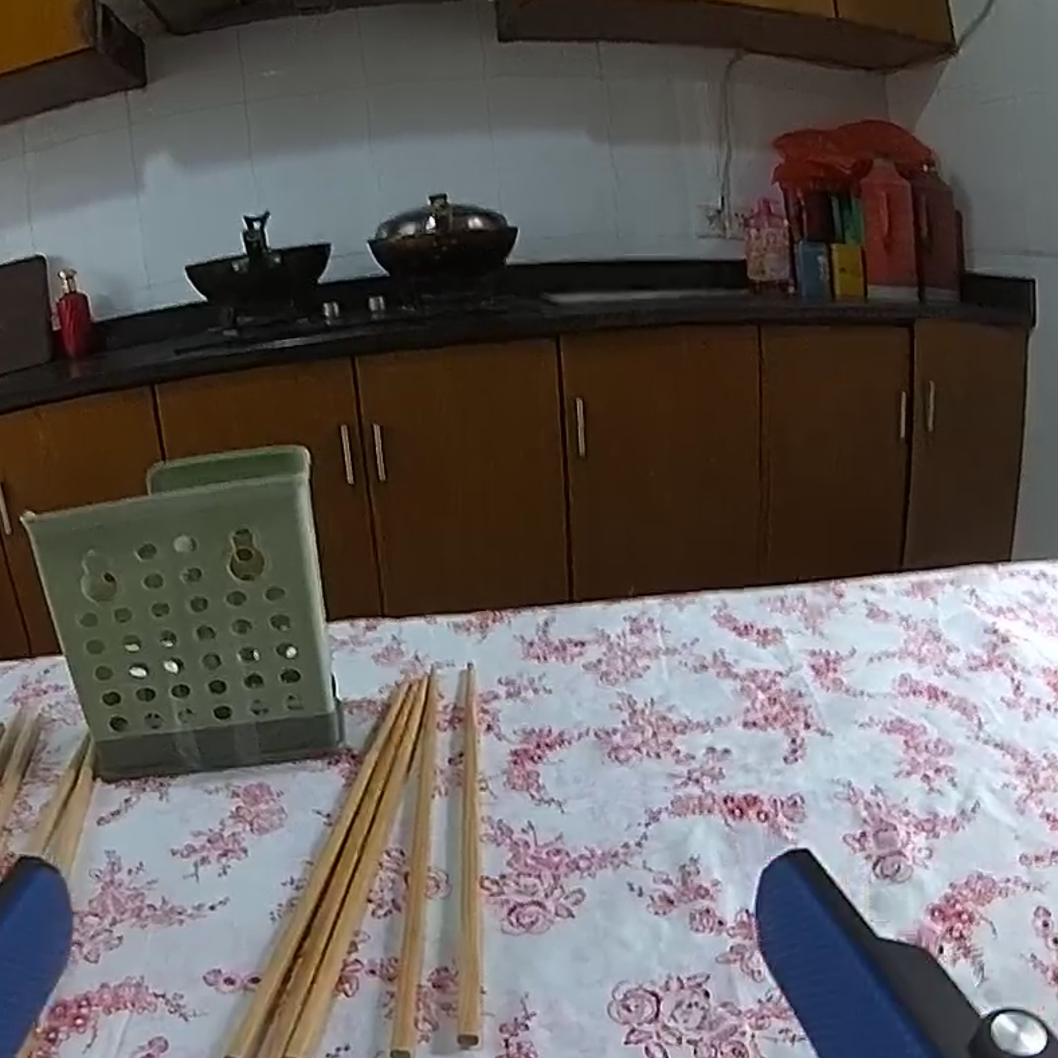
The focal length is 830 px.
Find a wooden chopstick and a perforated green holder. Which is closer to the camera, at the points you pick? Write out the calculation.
Wooden chopstick: pixel (275, 968), depth: about 27.3 cm
Perforated green holder: pixel (187, 599), depth: about 36.8 cm
Comparison: 27.3 < 36.8
Closer: wooden chopstick
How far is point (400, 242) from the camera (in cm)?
157.1
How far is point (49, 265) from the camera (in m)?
1.828
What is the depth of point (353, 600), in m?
1.643
